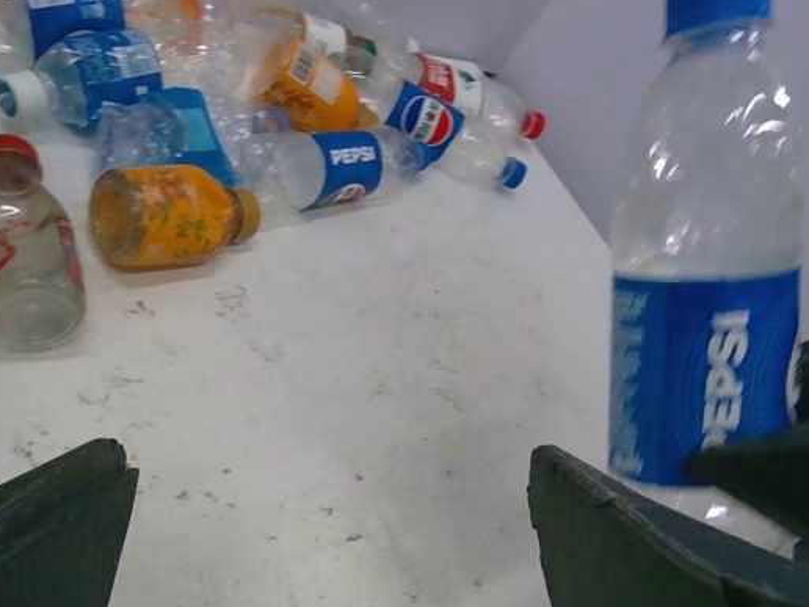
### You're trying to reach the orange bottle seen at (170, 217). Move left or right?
left

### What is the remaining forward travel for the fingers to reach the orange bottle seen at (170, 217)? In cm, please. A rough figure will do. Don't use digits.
twenty-eight centimetres

